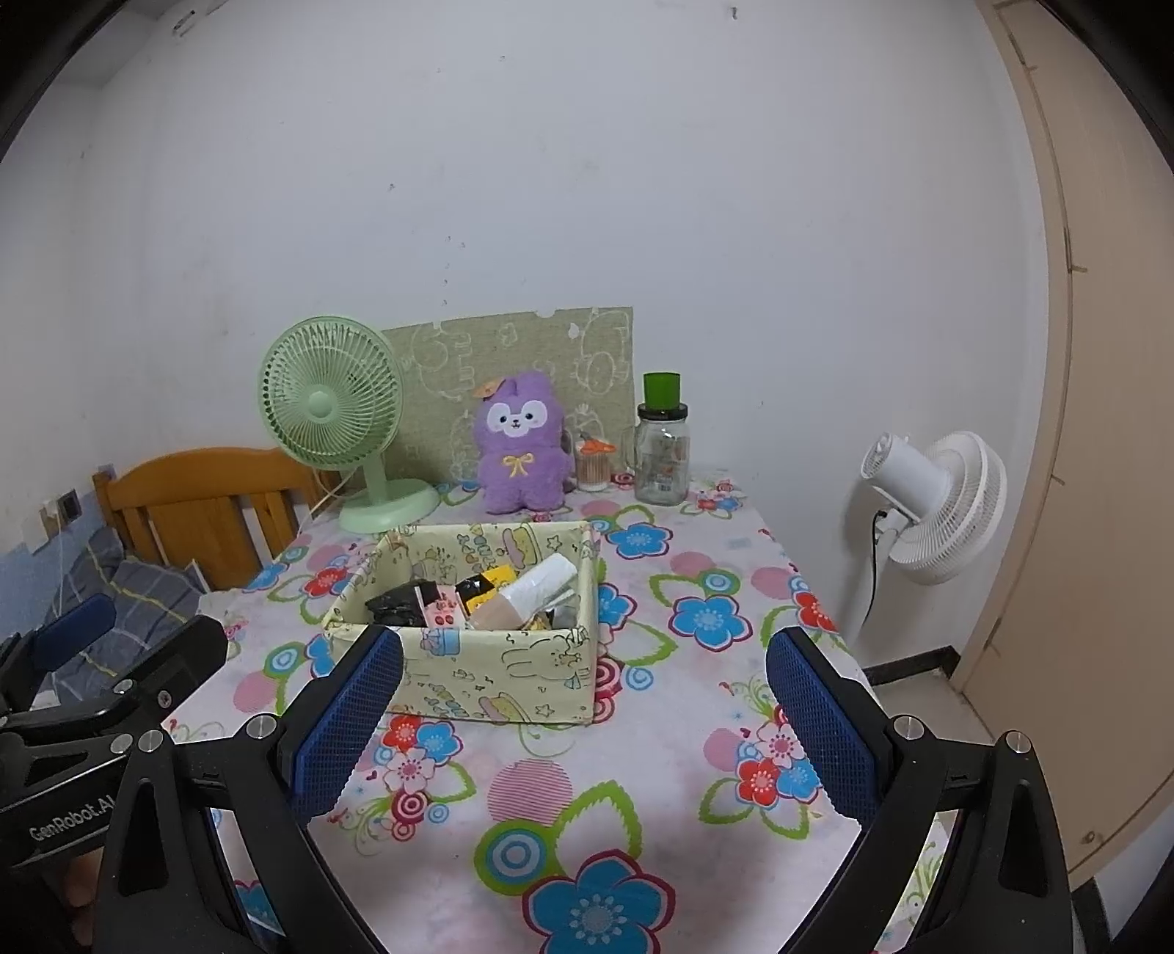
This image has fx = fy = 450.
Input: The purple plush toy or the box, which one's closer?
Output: The box
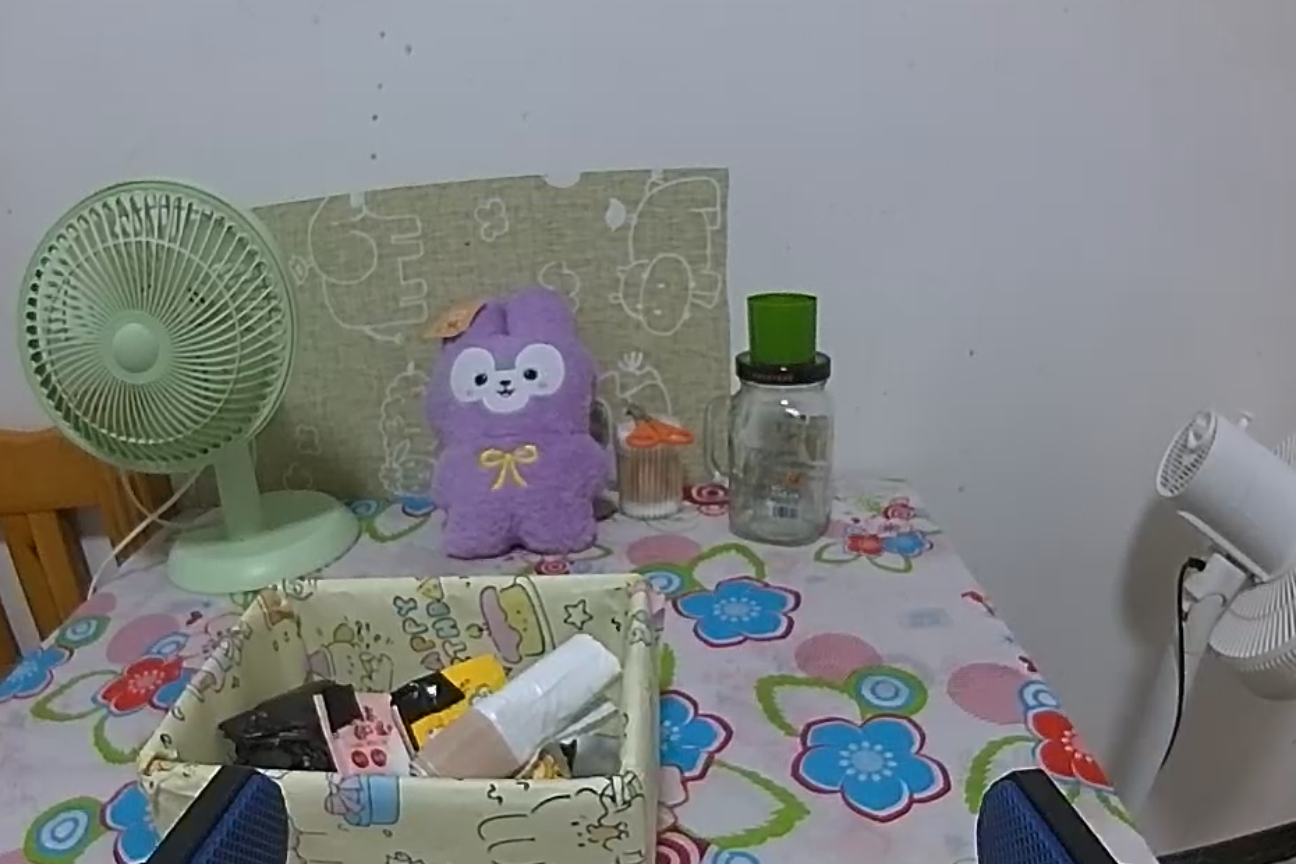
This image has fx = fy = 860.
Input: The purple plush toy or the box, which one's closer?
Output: The box
